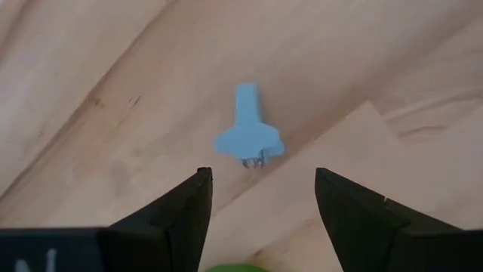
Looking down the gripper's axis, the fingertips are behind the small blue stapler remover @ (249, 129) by 27 mm.
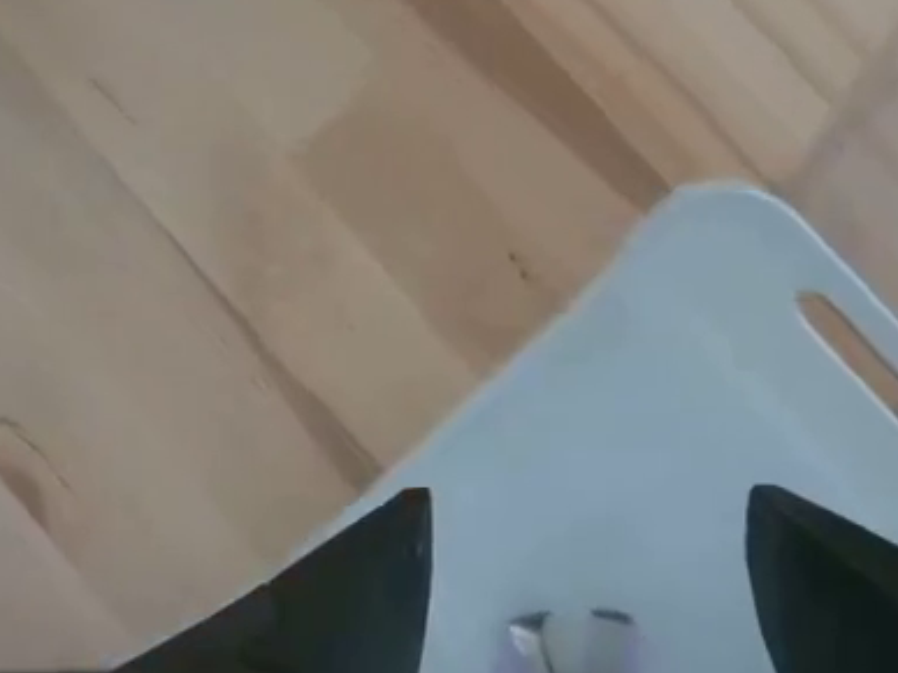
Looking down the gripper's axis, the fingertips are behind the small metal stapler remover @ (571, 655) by 94 mm.
